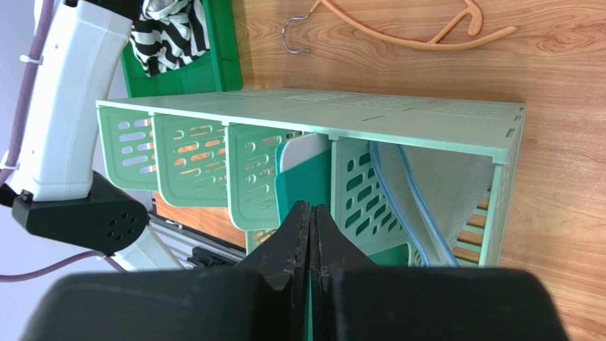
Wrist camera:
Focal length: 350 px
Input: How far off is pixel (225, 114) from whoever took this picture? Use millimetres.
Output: 231 mm
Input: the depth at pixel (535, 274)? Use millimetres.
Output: 394 mm
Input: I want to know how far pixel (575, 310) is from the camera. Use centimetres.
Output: 38.0 cm
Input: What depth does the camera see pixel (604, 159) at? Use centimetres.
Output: 33.5 cm
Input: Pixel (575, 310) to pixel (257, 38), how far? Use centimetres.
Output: 54.3 cm
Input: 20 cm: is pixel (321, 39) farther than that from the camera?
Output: Yes
